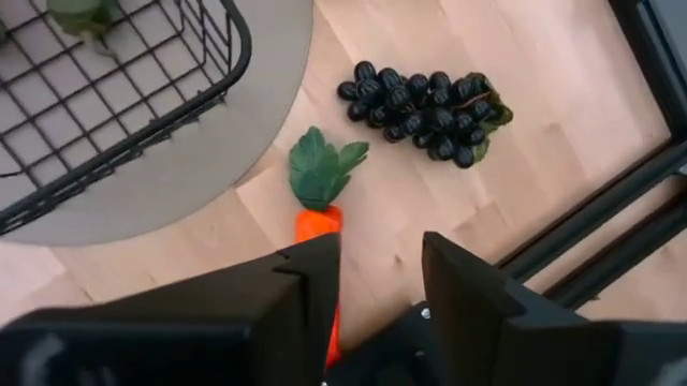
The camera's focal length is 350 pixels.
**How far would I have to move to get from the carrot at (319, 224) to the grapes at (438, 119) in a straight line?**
Approximately 4.6 inches.

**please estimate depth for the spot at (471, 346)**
Roughly 2.6 inches from the viewpoint.

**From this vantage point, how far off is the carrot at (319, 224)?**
It's roughly 10.2 inches from the lens.

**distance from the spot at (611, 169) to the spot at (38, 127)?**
18.8 inches

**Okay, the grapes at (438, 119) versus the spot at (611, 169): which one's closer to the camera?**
Looks like the grapes at (438, 119).

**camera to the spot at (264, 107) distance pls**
Around 10.9 inches.

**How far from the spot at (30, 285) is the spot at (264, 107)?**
Estimated: 8.7 inches.

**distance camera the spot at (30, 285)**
That's 10.2 inches.

